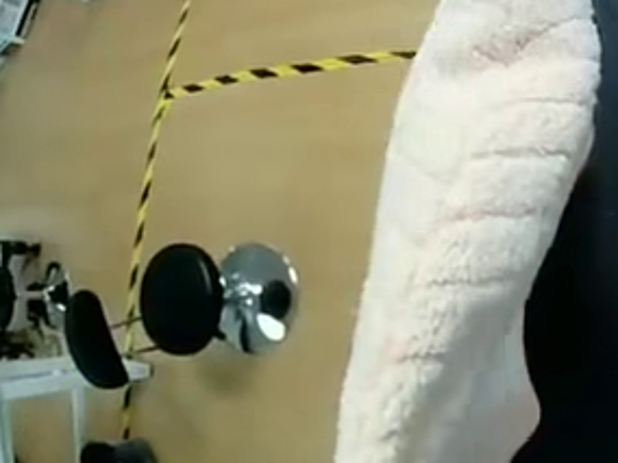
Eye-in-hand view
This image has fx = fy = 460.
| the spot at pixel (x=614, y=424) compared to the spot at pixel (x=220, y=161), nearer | the spot at pixel (x=614, y=424) |
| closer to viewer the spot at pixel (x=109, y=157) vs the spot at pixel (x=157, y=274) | the spot at pixel (x=157, y=274) |
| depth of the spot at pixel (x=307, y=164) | 150 cm |
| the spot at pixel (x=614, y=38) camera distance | 42 cm |
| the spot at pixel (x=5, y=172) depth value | 278 cm |
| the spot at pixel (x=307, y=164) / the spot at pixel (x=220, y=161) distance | 37 cm |
